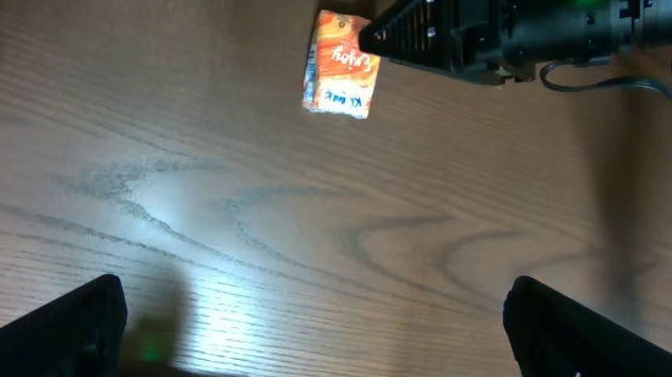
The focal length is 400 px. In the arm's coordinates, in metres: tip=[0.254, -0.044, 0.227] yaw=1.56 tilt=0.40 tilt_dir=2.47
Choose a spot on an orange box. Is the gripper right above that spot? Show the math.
Orange box: at (342, 70)
Going straight down, the gripper lands at: (239, 157)
Gap right in the picture ≈ 0.074 m
Gap up in the picture ≈ 0.069 m
Picture right, in the arm's axes = (cos(yaw), sin(yaw)) = (cos(1.56), sin(1.56)) = (0.011, 1.000)
Picture up, in the arm's axes = (-sin(yaw), cos(yaw)) = (-1.000, 0.011)
Move = gap right × picture right + gap up × picture up = 0.074 × (0.011, 1.000) + 0.069 × (-1.000, 0.011) = (-0.068, 0.075) m
Target = tip + move = (0.254, -0.044) + (-0.068, 0.075) = (0.186, 0.031) m
Distance to move = √((-0.068)² + 0.075²) = 0.101 m
Lined up (within 0.02 m)? 0.101 ≥ 0.02, so no
